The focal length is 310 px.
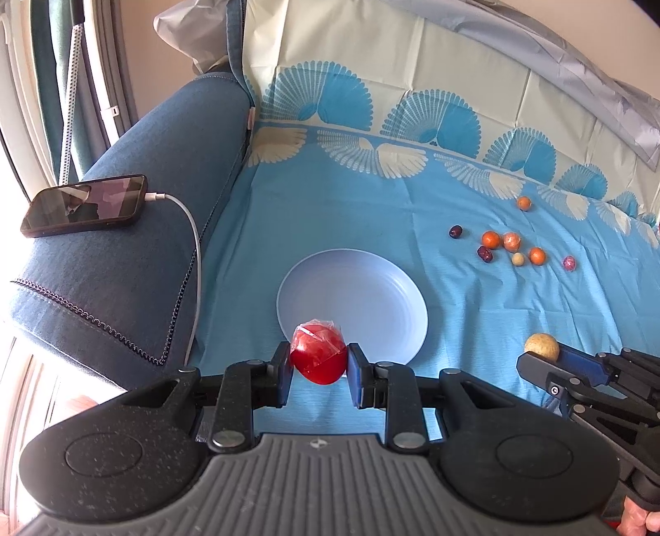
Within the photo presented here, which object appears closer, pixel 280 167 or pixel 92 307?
pixel 92 307

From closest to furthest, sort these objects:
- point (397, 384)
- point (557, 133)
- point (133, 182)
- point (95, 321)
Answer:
point (397, 384) < point (95, 321) < point (133, 182) < point (557, 133)

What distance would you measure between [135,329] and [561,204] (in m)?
1.007

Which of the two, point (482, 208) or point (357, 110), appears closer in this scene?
point (482, 208)

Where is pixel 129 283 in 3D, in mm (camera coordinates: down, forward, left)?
(7, 255, 184)

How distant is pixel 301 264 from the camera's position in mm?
426

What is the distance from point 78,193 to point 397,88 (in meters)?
0.669

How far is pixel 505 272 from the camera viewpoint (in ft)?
1.613

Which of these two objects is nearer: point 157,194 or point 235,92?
point 157,194

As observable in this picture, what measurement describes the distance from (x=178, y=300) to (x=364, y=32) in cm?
65.9

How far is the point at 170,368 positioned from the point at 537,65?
99.0cm

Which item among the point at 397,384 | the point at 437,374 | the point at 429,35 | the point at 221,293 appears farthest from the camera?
the point at 429,35

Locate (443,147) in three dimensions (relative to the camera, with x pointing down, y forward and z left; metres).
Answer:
(-0.332, 0.704, -0.316)

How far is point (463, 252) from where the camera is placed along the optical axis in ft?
1.689

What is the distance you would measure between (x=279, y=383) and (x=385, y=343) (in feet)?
0.974

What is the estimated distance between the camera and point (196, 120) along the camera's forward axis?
1.451 ft

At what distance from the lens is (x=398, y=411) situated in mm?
73

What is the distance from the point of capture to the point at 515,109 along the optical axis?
609 mm

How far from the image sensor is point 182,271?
1.135ft

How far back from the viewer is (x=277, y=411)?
31.9 centimetres

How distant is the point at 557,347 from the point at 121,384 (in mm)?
346

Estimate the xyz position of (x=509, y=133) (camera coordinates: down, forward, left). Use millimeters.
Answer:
(-385, 654, -510)

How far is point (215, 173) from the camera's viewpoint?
462 mm
